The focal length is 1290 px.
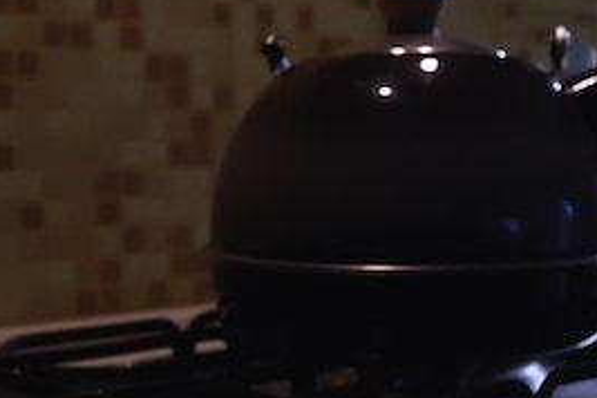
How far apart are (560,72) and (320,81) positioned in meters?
0.16

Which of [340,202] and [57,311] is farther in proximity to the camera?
[57,311]

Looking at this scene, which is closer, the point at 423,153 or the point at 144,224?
the point at 423,153

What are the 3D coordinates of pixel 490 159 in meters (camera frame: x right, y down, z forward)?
(0.10, -0.02, 0.66)

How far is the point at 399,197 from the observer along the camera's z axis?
2.15 ft

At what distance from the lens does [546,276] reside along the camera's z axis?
0.67m

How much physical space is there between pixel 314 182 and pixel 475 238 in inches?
3.5

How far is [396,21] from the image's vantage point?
0.77 m

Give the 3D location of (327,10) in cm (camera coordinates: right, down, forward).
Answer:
(3, -16, 112)

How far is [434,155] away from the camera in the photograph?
0.66m

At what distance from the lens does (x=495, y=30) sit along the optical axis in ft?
4.13

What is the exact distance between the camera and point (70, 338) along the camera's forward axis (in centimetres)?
82

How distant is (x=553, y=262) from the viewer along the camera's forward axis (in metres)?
0.67

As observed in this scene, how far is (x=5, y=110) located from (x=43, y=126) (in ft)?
0.10

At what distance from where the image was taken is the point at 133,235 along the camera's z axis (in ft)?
3.27

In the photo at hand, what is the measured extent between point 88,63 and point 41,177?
0.09 m

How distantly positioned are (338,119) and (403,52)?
59mm

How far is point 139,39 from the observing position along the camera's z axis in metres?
0.99

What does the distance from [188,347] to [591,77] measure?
0.99ft

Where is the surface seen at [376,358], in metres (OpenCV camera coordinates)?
(0.04, 0.08, 0.67)
